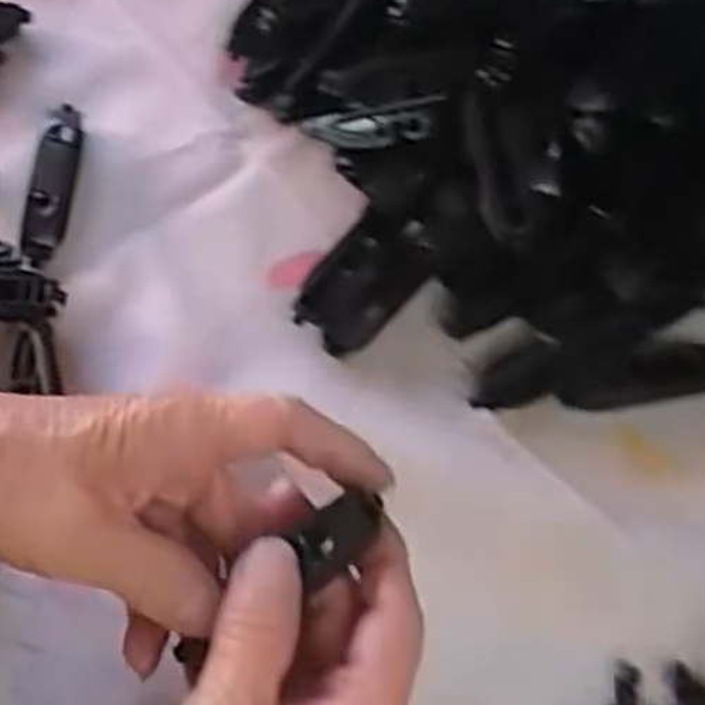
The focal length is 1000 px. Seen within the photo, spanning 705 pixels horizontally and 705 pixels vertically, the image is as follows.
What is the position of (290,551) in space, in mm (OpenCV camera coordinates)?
(-19, 59, 308)

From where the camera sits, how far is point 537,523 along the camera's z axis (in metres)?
0.416

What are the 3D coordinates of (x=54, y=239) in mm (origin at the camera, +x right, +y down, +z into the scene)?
(-132, -49, 430)

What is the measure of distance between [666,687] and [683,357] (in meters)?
0.131

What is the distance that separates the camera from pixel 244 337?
1.402ft

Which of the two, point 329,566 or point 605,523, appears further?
point 605,523

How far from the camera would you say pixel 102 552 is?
0.295m

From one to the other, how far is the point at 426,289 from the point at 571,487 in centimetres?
10.2

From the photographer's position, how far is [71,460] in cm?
29.5

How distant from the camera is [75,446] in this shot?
298mm

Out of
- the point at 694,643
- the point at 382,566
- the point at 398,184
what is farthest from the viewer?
the point at 398,184

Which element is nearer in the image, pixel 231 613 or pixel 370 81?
pixel 231 613

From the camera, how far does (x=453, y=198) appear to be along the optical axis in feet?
1.432

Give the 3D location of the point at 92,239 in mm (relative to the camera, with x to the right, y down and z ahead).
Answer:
(-114, -49, 430)

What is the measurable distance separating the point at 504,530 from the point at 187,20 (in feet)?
0.963

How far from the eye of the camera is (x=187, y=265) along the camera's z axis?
1.430 ft

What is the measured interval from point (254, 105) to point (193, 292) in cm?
10.7

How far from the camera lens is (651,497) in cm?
42.4

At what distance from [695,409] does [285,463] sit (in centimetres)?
19.5

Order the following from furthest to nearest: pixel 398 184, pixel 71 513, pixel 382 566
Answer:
1. pixel 398 184
2. pixel 382 566
3. pixel 71 513

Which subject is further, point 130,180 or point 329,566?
point 130,180

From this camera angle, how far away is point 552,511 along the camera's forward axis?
0.417m

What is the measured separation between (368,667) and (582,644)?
0.429ft
